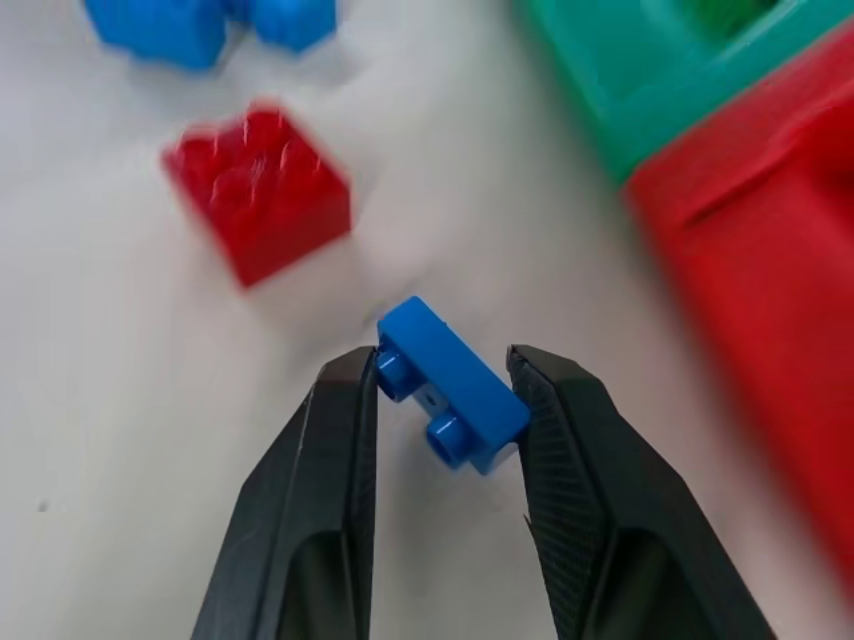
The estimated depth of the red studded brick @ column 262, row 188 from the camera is 4.4in.
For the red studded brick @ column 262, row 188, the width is 1.2in.
